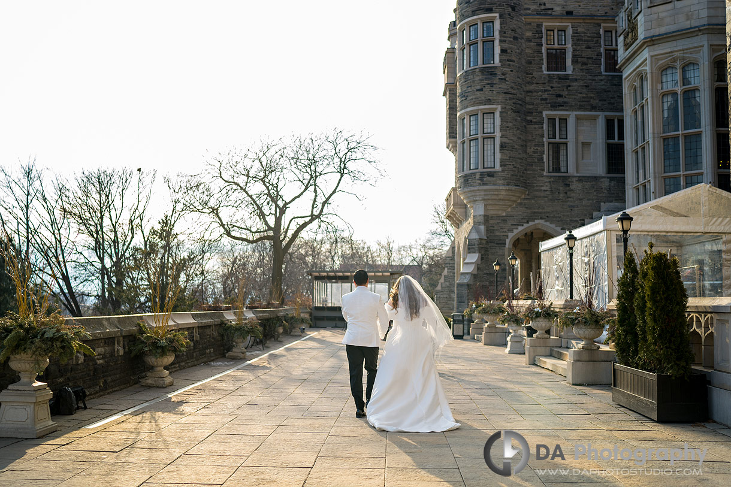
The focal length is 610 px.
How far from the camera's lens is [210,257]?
34344 millimetres

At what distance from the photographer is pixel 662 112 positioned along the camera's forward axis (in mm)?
19484

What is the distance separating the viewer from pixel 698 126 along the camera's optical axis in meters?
18.5

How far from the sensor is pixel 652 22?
1934cm

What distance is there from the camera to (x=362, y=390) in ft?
24.9

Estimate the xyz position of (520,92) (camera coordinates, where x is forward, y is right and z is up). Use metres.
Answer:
(25.75, 6.49, 6.32)

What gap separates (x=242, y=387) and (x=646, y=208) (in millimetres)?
10350

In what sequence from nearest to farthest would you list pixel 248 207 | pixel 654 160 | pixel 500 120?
pixel 654 160
pixel 500 120
pixel 248 207

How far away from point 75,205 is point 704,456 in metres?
29.8

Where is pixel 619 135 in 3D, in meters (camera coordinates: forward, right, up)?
(26.52, 10.94, 4.68)

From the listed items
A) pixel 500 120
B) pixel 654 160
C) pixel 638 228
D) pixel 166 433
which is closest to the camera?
pixel 166 433

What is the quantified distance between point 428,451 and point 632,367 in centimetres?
358

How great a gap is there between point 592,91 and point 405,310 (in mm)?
22502

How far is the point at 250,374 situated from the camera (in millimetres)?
11820

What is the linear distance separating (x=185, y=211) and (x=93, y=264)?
507cm

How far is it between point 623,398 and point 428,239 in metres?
49.9

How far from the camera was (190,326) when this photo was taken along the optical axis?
12.8 m

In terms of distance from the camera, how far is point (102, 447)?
5.84 m

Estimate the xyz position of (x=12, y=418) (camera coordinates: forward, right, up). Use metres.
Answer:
(6.26, -3.59, -1.78)

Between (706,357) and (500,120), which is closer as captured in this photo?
(706,357)

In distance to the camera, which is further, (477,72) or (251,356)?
(477,72)

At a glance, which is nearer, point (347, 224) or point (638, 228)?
point (638, 228)

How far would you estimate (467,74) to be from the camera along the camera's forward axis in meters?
25.9
